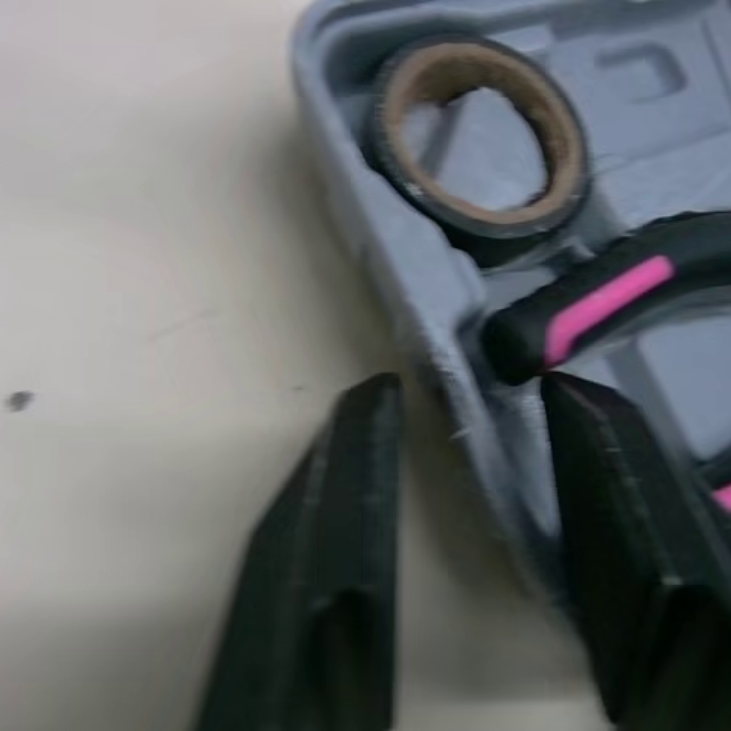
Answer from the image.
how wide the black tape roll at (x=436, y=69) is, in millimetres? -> 40mm
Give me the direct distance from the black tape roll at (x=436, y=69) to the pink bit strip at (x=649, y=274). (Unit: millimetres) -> 50mm
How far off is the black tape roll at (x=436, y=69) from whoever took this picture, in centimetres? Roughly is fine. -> 10cm
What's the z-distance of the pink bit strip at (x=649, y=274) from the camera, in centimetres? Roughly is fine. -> 10cm
